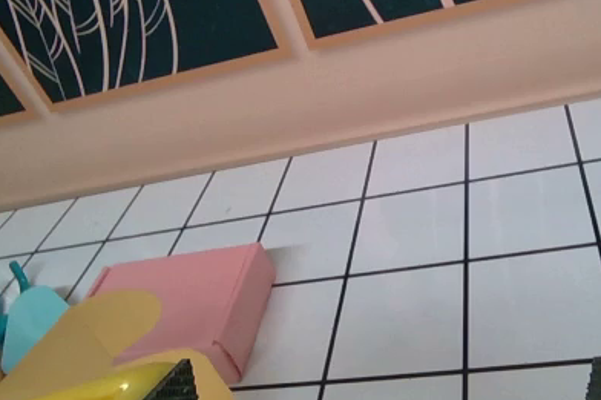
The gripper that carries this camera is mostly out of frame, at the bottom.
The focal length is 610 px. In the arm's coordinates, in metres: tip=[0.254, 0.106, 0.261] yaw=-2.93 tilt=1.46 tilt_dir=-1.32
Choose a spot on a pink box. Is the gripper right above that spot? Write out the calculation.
Pink box: pixel (212, 291)
Going straight down, the gripper lands: below the image
Offset right in the image ≈ -0.204 m
Offset up in the image ≈ 0.281 m
Image right, in the arm's axes = (cos(yaw), sin(yaw)) = (cos(-2.93), sin(-2.93)) = (-0.978, -0.210)
Image up, in the arm's axes = (-sin(yaw), cos(yaw)) = (0.210, -0.978)
Move = offset right × image right + offset up × image up = -0.204 × (-0.978, -0.210) + 0.281 × (0.210, -0.978) = (0.259, -0.232) m
Goal = tip + move = (0.254, 0.106) + (0.259, -0.232) = (0.513, -0.126) m
Length of the move = √(0.259² + (-0.232)²) = 0.348 m
Lined up (within 0.02 m)? 0.348 ≥ 0.02, so no
